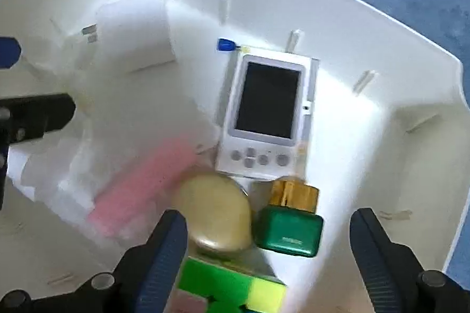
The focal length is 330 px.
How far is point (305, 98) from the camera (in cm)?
21.4
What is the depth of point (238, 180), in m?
0.21
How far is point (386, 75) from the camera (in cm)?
21.2
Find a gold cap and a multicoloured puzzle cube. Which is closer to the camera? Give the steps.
Gold cap: at (289, 192), depth ~ 18.9 cm
Multicoloured puzzle cube: at (225, 309), depth ~ 14.7 cm
Compare the depths: 14.7 < 18.9
Closer: multicoloured puzzle cube
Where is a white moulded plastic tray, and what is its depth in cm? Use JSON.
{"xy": [398, 147], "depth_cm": 23.8}
